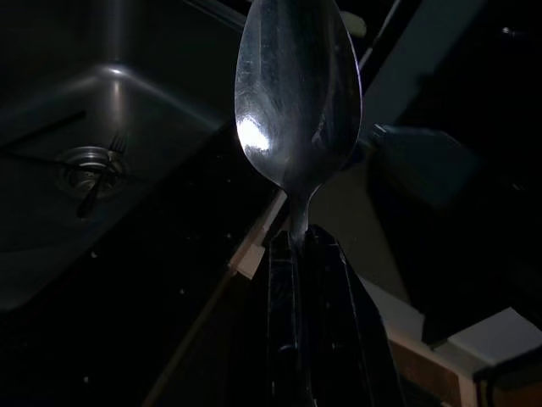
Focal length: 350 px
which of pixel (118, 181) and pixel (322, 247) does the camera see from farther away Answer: pixel (118, 181)
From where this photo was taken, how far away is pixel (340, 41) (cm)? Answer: about 11.2 cm
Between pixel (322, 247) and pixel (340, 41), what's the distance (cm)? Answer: about 6.8 cm
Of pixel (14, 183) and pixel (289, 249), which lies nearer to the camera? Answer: pixel (289, 249)
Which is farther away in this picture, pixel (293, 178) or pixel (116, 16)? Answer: pixel (116, 16)
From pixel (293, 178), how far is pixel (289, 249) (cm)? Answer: about 3.5 cm
